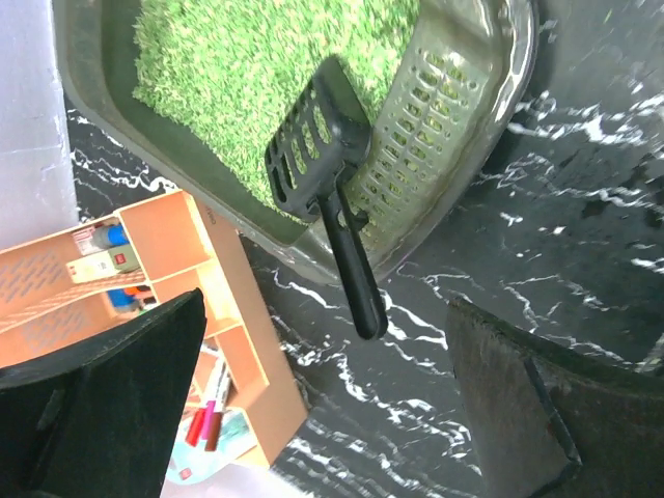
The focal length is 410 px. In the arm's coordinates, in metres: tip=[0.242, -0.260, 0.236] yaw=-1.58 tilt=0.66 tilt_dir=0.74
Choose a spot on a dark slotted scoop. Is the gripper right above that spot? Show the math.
Dark slotted scoop: at (319, 145)
Spot straight below the gripper: (427, 201)
Error right in the picture ~ -0.074 m
Error up in the picture ~ 0.032 m
Picture right, in the arm's axes = (cos(yaw), sin(yaw)) = (cos(-1.58), sin(-1.58)) = (-0.009, -1.000)
Picture up, in the arm's axes = (-sin(yaw), cos(yaw)) = (1.000, -0.009)
Move = error right * picture right + error up * picture up = -0.074 * (-0.009, -1.000) + 0.032 * (1.000, -0.009) = (0.033, 0.074) m
Goal = tip + move = (0.242, -0.260) + (0.033, 0.074) = (0.275, -0.186) m
Distance to move = sqrt(0.033**2 + 0.074**2) = 0.081 m
Lined up (within 0.02 m)? 0.081 >= 0.02, so no
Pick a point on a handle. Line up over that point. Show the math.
Handle: at (367, 310)
Spot straight below the gripper: (427, 201)
Error right in the picture ~ -0.013 m
Error up in the picture ~ -0.052 m
Picture right, in the arm's axes = (cos(yaw), sin(yaw)) = (cos(-1.58), sin(-1.58)) = (-0.009, -1.000)
Picture up, in the arm's axes = (-sin(yaw), cos(yaw)) = (1.000, -0.009)
Move = error right * picture right + error up * picture up = -0.013 * (-0.009, -1.000) + (-0.052) * (1.000, -0.009) = (-0.052, 0.013) m
Goal = tip + move = (0.242, -0.260) + (-0.052, 0.013) = (0.190, -0.247) m
Distance to move = sqrt((-0.052)**2 + 0.013**2) = 0.054 m
Lined up to begin with (within 0.02 m)? 0.054 >= 0.02, so no
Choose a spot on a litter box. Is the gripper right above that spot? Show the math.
Litter box: at (462, 77)
Spot straight below the gripper: (427, 201)
Error right in the picture ~ 0.013 m
Error up in the picture ~ 0.076 m
Picture right, in the arm's axes = (cos(yaw), sin(yaw)) = (cos(-1.58), sin(-1.58)) = (-0.009, -1.000)
Picture up, in the arm's axes = (-sin(yaw), cos(yaw)) = (1.000, -0.009)
Move = error right * picture right + error up * picture up = 0.013 * (-0.009, -1.000) + 0.076 * (1.000, -0.009) = (0.076, -0.014) m
Goal = tip + move = (0.242, -0.260) + (0.076, -0.014) = (0.318, -0.274) m
Distance to move = sqrt(0.076**2 + (-0.014)**2) = 0.077 m
Lined up (within 0.02 m)? 0.077 >= 0.02, so no
